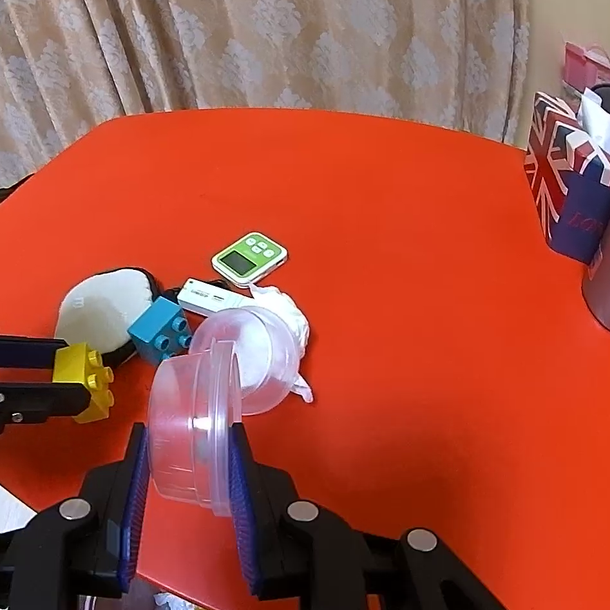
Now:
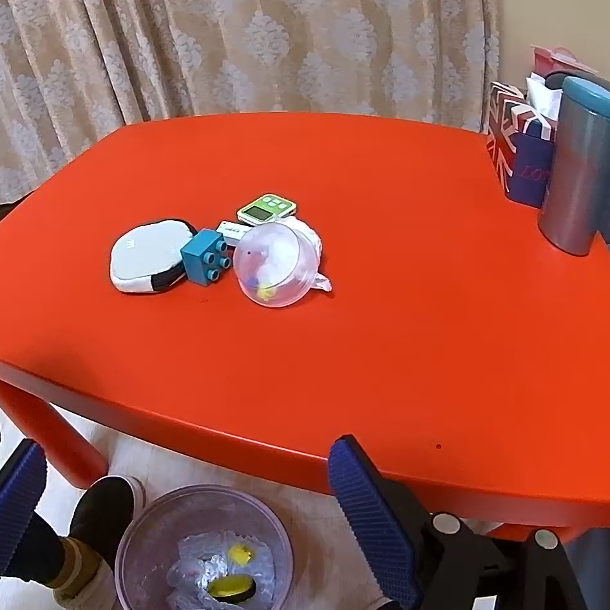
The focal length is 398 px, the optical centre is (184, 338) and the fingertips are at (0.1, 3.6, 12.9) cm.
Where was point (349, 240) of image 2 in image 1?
[347, 307]
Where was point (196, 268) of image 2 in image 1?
[148, 352]
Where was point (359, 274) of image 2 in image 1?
[354, 364]
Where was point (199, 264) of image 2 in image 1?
[150, 349]
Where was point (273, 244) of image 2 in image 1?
[243, 329]
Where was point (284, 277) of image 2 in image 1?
[256, 376]
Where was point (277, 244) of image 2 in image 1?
[248, 330]
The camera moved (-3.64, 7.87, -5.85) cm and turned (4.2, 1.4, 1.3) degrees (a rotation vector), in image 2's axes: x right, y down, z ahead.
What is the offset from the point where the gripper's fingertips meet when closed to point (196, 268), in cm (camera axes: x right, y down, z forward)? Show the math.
Same point in image 1: (148, 352)
Lens distortion: small
Without the rotation = (148, 352) rotated by (-4.2, -1.4, -1.3) degrees = (139, 382)
Disparity in y = 382 - 268 = 114 px
Pixels from centre = 382 - 338 = 44 px
Depth = (focal length · move down - pixels from centre · move ahead) / disparity = (398 · 7.87 - 44 · (-5.85)) / 114 = (3132.26 - (-257.4)) / 114 = 3389.66 / 114 = 29.7 cm
Right of the camera = (x - centre x) · depth / focal length = (196 - 184) · 29.7 / 398 = 0.9 cm
Down from the camera = (y - centre y) · depth / focal length = (268 - 338) · 29.7 / 398 = -5.2 cm
From the fingertips = (right, down, depth) - fingertips = (0.9, -5.2, 29.7) - (0.1, 3.6, 12.9) = (0.8, -8.8, 16.8) cm
Between the fingers? no
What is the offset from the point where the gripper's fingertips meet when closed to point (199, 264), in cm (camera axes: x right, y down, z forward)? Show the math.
Same point in image 1: (150, 349)
Lens distortion: small
Without the rotation = (150, 349) rotated by (-4.2, -1.4, -1.3) degrees = (141, 379)
Disparity in y = 379 - 264 = 115 px
Pixels from centre = 379 - 338 = 41 px
Depth = (focal length · move down - pixels from centre · move ahead) / disparity = (398 · 7.87 - 41 · (-5.85)) / 115 = (3132.26 - (-239.85)) / 115 = 3372.11 / 115 = 29.3 cm
Right of the camera = (x - centre x) · depth / focal length = (199 - 184) · 29.3 / 398 = 1.1 cm
Down from the camera = (y - centre y) · depth / focal length = (264 - 338) · 29.3 / 398 = -5.4 cm
From the fingertips = (right, down, depth) - fingertips = (1.1, -5.4, 29.3) - (0.1, 3.6, 12.9) = (1.0, -9.0, 16.4) cm
Between the fingers? no
